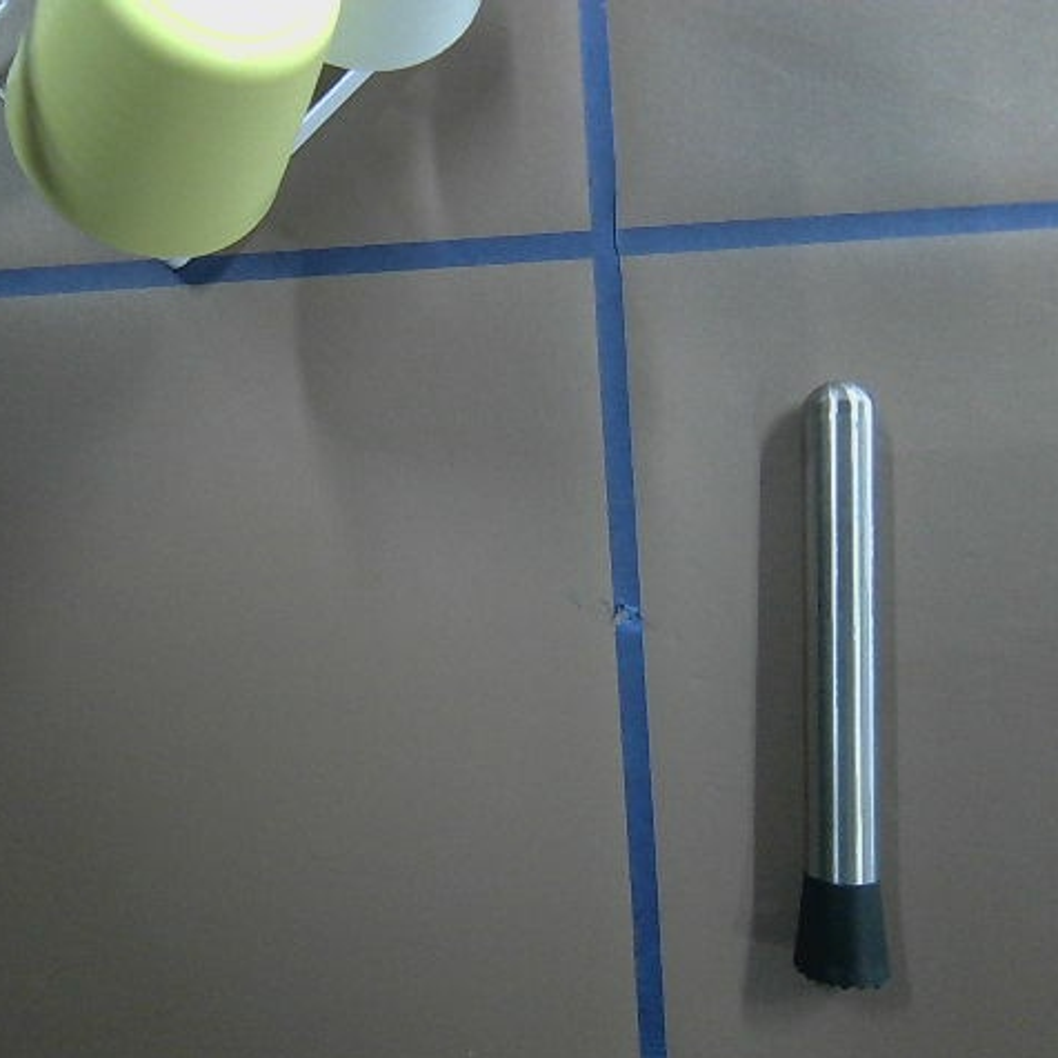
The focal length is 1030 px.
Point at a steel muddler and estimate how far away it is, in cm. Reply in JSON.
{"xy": [836, 665], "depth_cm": 36.5}
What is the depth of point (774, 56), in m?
0.365
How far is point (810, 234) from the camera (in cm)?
36.7
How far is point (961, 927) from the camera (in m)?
0.376
